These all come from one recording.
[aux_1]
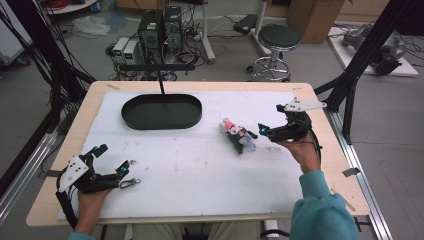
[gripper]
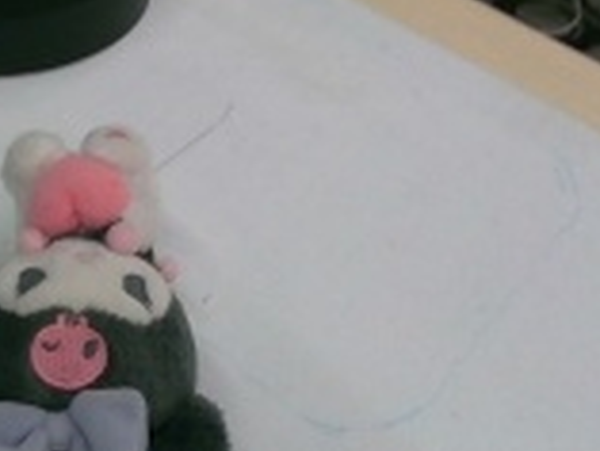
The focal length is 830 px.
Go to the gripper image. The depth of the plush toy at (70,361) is 20.4 cm.
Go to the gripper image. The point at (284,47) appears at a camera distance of 38.6 cm.
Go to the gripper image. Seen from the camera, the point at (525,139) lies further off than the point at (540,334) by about 6.9 cm.
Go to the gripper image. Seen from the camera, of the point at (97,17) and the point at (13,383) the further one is the point at (97,17).
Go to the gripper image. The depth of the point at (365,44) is 39.8 cm.
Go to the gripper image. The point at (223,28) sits 38.7 cm from the camera.
